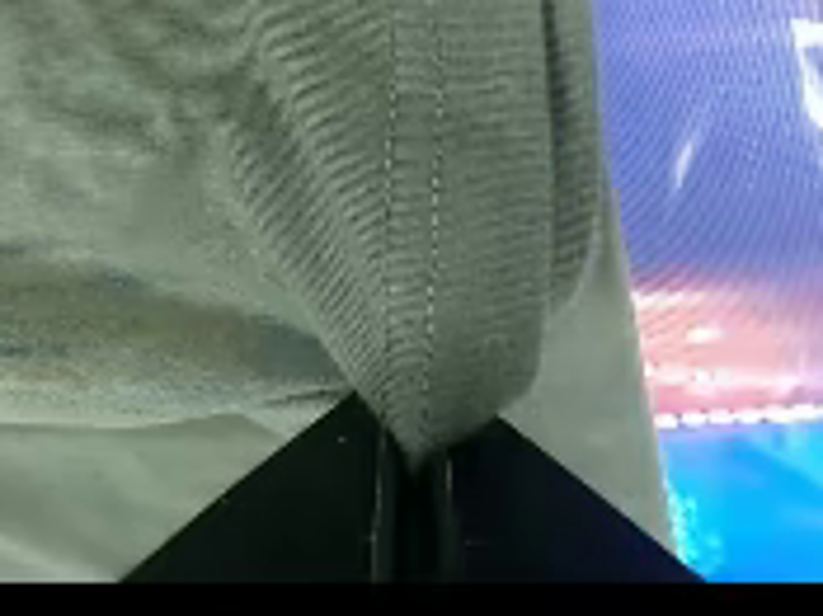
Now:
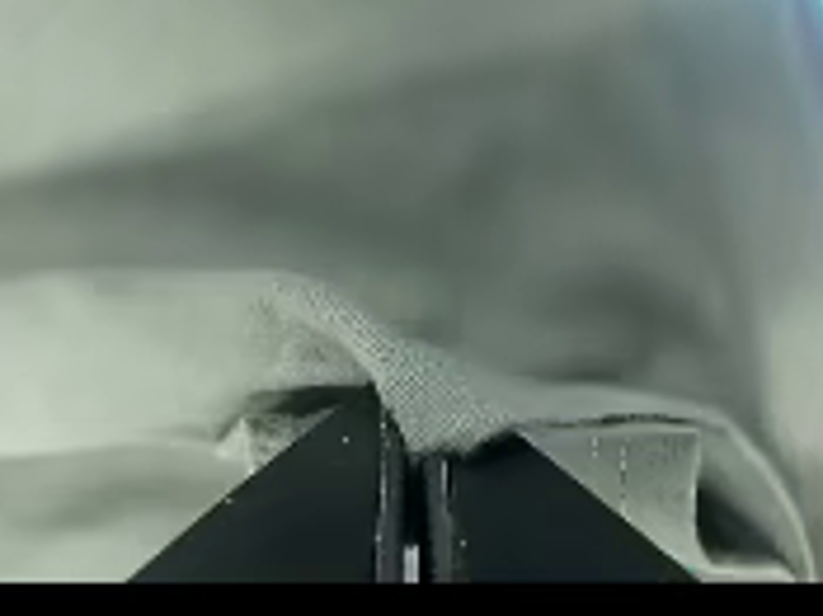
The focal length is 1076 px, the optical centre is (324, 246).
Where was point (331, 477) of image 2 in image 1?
on the gripper
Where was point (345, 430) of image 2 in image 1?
on the gripper
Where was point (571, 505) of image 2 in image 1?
on the gripper
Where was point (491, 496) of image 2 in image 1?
on the gripper
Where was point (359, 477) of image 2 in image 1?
on the gripper
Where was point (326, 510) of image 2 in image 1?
on the gripper
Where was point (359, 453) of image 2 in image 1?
on the gripper
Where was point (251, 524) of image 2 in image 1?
on the gripper
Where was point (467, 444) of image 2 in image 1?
on the gripper
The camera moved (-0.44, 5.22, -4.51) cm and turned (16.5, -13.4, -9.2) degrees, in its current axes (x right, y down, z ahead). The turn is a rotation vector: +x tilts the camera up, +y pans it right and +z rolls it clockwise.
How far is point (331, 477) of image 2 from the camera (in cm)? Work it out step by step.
Same point in image 1: it moves with the camera, so can't triangulate
Depth by eye ~ 12.4 cm
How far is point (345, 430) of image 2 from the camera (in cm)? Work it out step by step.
Same point in image 1: it moves with the camera, so can't triangulate
Depth by eye ~ 13.9 cm
